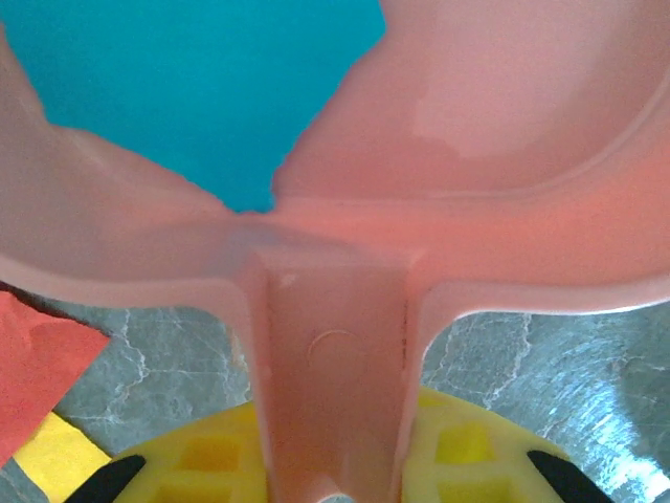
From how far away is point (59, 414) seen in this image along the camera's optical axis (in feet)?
0.43

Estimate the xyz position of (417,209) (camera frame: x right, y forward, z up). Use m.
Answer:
(0.017, 0.081, 0.009)

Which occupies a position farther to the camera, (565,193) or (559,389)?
(559,389)

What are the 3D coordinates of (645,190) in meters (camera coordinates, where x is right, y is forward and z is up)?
(0.053, 0.069, 0.010)

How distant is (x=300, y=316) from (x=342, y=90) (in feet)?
0.14

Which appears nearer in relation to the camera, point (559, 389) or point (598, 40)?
point (598, 40)

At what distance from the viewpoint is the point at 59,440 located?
136mm

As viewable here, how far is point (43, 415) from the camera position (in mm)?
129

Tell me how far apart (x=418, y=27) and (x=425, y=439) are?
7.1 cm

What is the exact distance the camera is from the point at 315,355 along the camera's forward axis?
6.5 cm

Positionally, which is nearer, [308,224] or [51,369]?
[308,224]

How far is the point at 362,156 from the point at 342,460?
0.06 metres

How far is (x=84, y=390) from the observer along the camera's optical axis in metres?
0.13

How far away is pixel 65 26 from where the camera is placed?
0.07 meters

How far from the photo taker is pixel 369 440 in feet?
0.23

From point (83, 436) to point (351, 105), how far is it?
0.447 feet

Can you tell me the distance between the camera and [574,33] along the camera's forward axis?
0.07 metres
